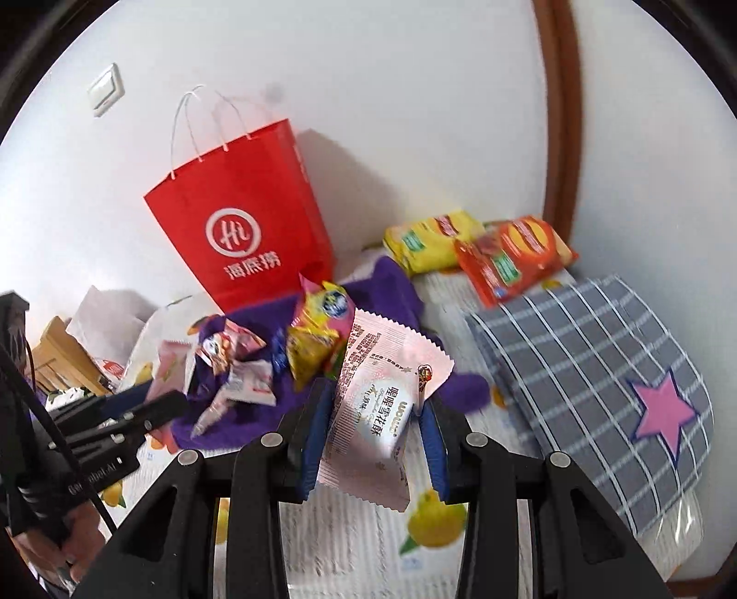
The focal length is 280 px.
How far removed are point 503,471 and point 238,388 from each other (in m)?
0.32

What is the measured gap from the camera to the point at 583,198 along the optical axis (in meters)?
0.42

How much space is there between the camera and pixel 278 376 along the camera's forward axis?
1.156ft

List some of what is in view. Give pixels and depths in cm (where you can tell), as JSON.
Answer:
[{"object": "pale pink snack wrapper", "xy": [378, 406], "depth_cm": 9.9}, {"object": "pink star", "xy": [665, 412]}]

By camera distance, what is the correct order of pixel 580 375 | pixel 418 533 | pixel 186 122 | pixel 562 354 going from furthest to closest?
1. pixel 186 122
2. pixel 562 354
3. pixel 580 375
4. pixel 418 533

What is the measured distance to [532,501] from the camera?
0.200ft

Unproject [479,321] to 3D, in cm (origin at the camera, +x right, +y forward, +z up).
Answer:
(12.5, 32.3, -0.9)

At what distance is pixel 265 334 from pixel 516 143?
0.57m

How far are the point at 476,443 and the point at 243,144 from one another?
37.1cm

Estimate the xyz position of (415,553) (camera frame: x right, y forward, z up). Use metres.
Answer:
(0.036, 0.184, -0.212)

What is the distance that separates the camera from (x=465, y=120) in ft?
1.28

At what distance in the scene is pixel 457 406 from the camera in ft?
0.88

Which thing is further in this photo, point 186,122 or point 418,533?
point 186,122

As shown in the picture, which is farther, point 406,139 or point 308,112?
point 406,139

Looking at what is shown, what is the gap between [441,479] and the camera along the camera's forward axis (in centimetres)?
6.9

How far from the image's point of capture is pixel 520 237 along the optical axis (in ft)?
1.23

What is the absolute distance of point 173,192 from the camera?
0.29 meters
